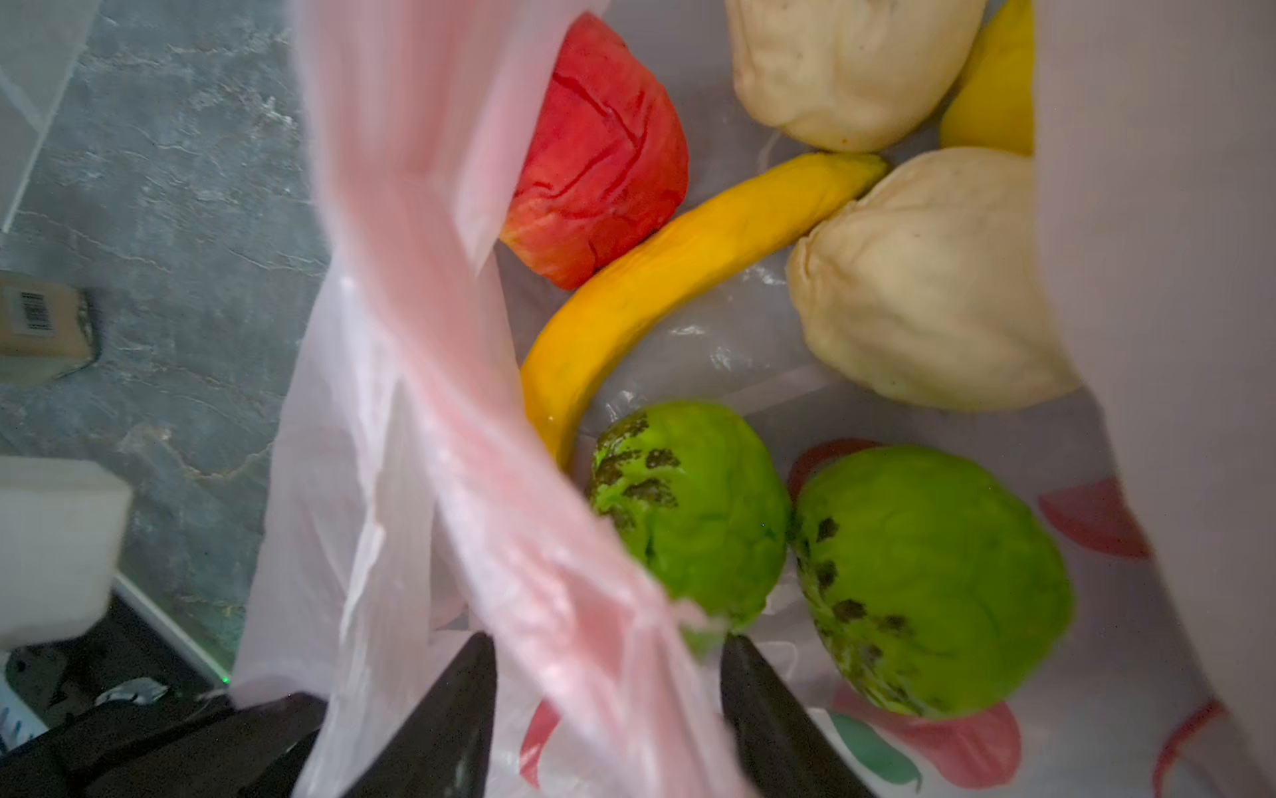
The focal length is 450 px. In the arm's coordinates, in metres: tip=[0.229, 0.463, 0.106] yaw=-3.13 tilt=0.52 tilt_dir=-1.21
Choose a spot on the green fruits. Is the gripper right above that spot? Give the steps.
Green fruits: pixel (690, 511)
Spot straight below the gripper: (651, 532)
Offset right in the picture ≈ 0.017 m
Offset up in the picture ≈ 0.022 m
Picture right, in the arm's axes = (cos(yaw), sin(yaw)) = (cos(-3.13), sin(-3.13)) = (-1.000, -0.012)
Picture up, in the arm's axes = (-sin(yaw), cos(yaw)) = (0.012, -1.000)
Move = offset right × picture right + offset up × picture up = 0.017 × (-1.000, -0.012) + 0.022 × (0.012, -1.000) = (-0.017, -0.022) m
New position = tip + move = (0.229, 0.463) + (-0.017, -0.022) = (0.212, 0.441) m
Distance to move = √((-0.017)² + (-0.022)²) = 0.028 m
Lined up (within 0.02 m)? 0.028 ≥ 0.02, so no
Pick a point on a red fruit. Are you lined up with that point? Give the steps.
Red fruit: pixel (600, 158)
Spot straight below the gripper: (651, 532)
Offset right in the picture ≈ -0.008 m
Offset up in the picture ≈ 0.117 m
Picture right, in the arm's axes = (cos(yaw), sin(yaw)) = (cos(-3.13), sin(-3.13)) = (-1.000, -0.012)
Picture up, in the arm's axes = (-sin(yaw), cos(yaw)) = (0.012, -1.000)
Move = offset right × picture right + offset up × picture up = -0.008 × (-1.000, -0.012) + 0.117 × (0.012, -1.000) = (0.009, -0.117) m
New position = tip + move = (0.229, 0.463) + (0.009, -0.117) = (0.238, 0.346) m
Distance to move = √(0.009² + (-0.117)²) = 0.117 m
Lined up (within 0.02 m)? 0.117 ≥ 0.02, so no
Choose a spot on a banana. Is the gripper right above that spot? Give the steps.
Banana: pixel (690, 263)
Spot straight below the gripper: (651, 532)
Offset right in the picture ≈ 0.017 m
Offset up in the picture ≈ 0.096 m
Picture right, in the arm's axes = (cos(yaw), sin(yaw)) = (cos(-3.13), sin(-3.13)) = (-1.000, -0.012)
Picture up, in the arm's axes = (-sin(yaw), cos(yaw)) = (0.012, -1.000)
Move = offset right × picture right + offset up × picture up = 0.017 × (-1.000, -0.012) + 0.096 × (0.012, -1.000) = (-0.016, -0.096) m
New position = tip + move = (0.229, 0.463) + (-0.016, -0.096) = (0.213, 0.367) m
Distance to move = √((-0.016)² + (-0.096)²) = 0.097 m
Lined up (within 0.02 m)? 0.097 ≥ 0.02, so no
